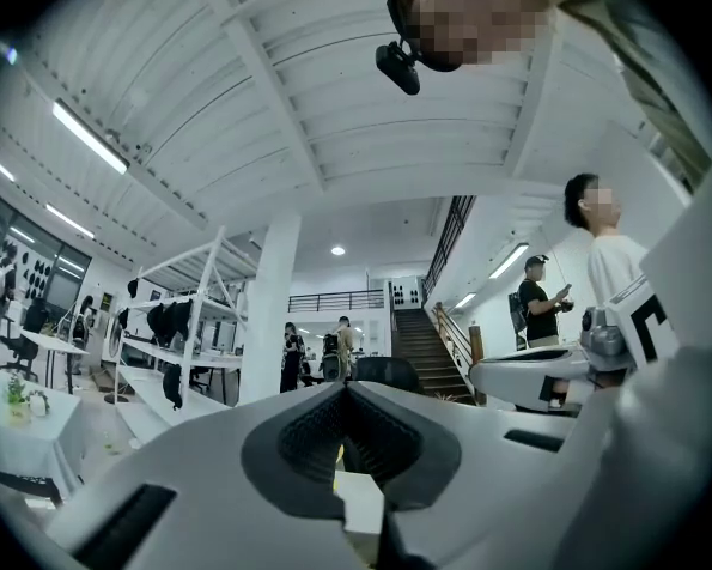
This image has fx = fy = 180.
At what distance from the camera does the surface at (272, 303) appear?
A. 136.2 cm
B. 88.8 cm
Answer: A
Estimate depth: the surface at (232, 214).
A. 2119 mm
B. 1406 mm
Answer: A
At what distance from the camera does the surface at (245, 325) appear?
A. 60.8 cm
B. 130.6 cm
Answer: B
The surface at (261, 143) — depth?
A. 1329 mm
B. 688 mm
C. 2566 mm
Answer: A
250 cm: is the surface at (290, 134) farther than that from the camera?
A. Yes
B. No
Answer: B
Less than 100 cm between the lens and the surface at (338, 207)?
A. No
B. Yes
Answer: A
